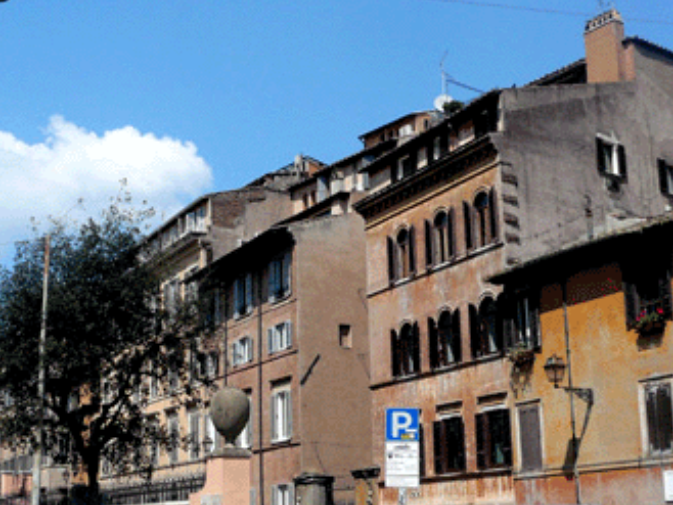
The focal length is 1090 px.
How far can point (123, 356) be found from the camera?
125 ft

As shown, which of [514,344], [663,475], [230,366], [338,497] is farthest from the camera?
[230,366]

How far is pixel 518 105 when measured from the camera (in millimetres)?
30736

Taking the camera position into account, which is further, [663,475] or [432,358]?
[432,358]

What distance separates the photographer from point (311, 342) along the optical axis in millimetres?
37422

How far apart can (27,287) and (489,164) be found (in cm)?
1707

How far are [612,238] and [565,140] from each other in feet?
21.0

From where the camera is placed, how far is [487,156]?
1205 inches

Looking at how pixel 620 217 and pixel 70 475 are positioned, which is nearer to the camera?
pixel 620 217

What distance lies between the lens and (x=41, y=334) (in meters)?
35.5

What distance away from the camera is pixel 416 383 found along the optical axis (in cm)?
3256

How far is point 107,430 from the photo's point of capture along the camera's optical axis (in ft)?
126

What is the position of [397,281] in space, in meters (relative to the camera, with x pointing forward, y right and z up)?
(34.14, 1.90, -0.90)

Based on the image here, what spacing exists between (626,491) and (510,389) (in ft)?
15.1

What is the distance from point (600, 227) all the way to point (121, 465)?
19.8m

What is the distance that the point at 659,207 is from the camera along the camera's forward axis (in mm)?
33614

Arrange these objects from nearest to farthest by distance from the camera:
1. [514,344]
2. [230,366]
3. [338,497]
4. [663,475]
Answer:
[663,475]
[514,344]
[338,497]
[230,366]

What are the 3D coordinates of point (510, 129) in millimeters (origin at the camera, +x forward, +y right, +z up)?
(30420, 4763, 3362)

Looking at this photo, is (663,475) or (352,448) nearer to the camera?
(663,475)

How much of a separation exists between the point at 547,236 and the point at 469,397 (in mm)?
4969

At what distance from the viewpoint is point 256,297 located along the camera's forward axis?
4031 centimetres

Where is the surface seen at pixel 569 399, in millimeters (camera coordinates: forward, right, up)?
(27054, 5718, -3622)

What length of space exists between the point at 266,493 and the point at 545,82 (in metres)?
17.3
